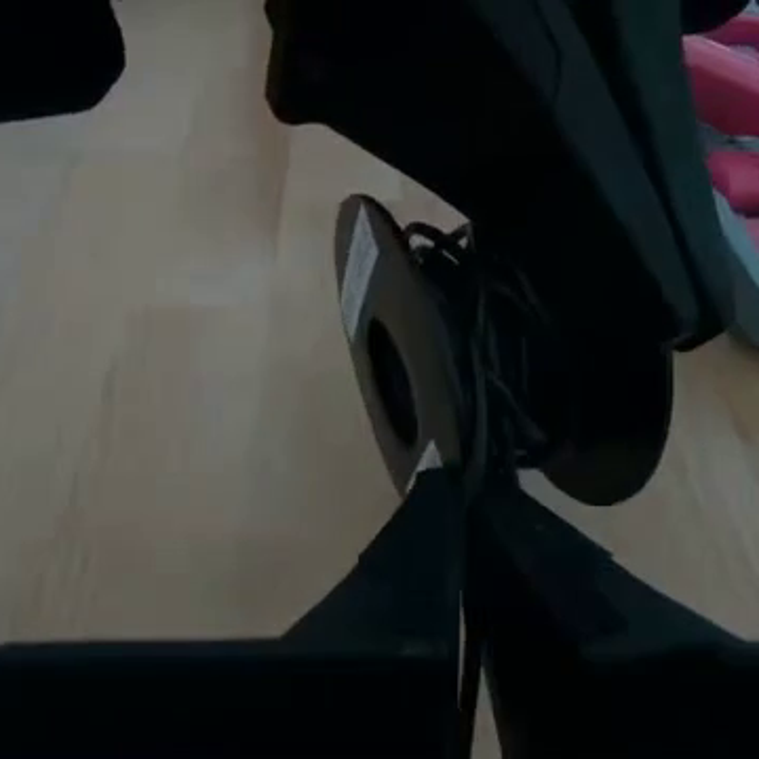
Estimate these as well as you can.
Along the approach direction, how far is the round black spool @ <443, 361> past the fingertips?

Around 0.8 cm.

What vertical offset, in the gripper frame, lies between the round black spool @ <443, 361> and the gripper's approach axis?

Up: 2.1 cm.

How far do the fingertips need to slide left or right to match up with the round black spool @ <443, 361>?

Left: 0.3 cm.

